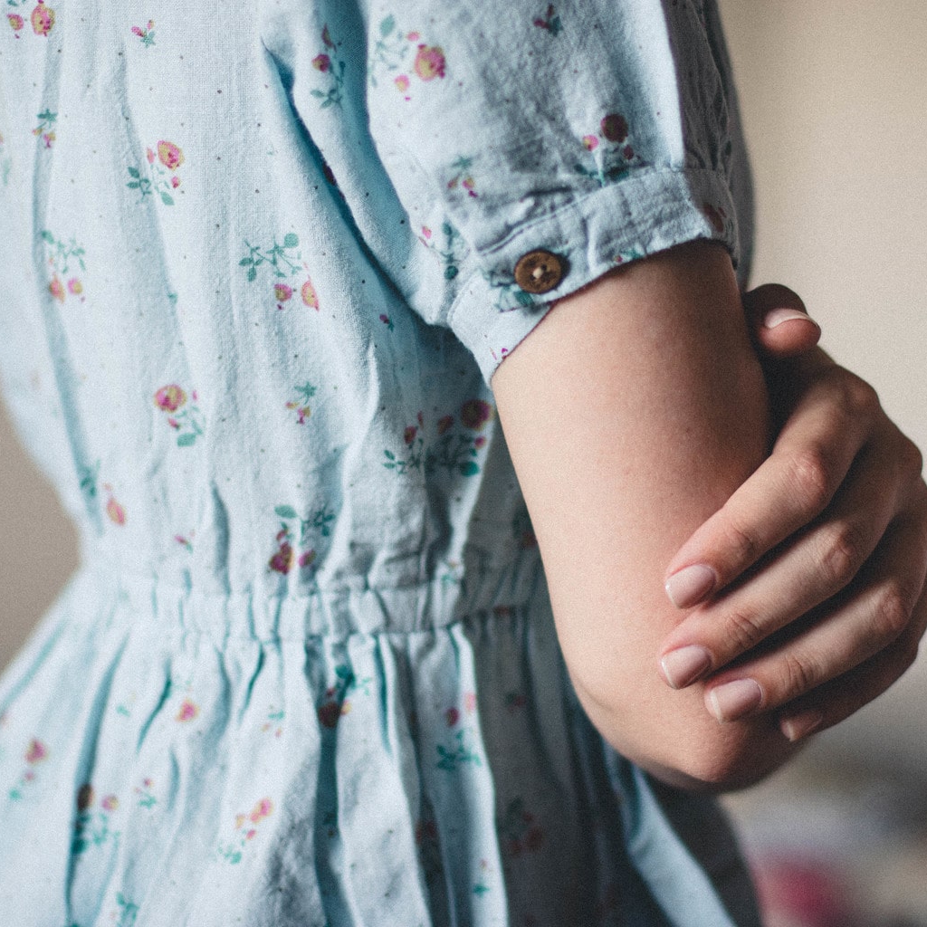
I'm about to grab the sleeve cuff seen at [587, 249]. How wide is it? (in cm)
Edge to edge, the sleeve cuff seen at [587, 249] spans 2.7 cm.
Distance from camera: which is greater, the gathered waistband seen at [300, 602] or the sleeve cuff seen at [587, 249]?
Of the gathered waistband seen at [300, 602] and the sleeve cuff seen at [587, 249], the camera is farther from the gathered waistband.
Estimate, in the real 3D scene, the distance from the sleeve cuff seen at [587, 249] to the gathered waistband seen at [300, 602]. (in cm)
As the crow flies, the sleeve cuff seen at [587, 249] to the gathered waistband seen at [300, 602] is 23.4 cm.
